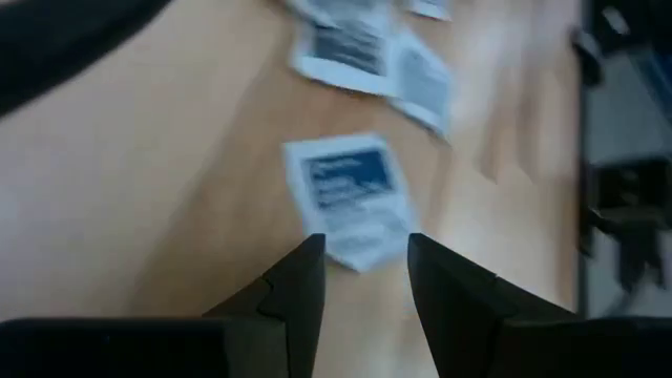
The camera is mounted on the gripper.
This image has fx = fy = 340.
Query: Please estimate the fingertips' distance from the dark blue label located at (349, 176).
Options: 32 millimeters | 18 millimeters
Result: 32 millimeters
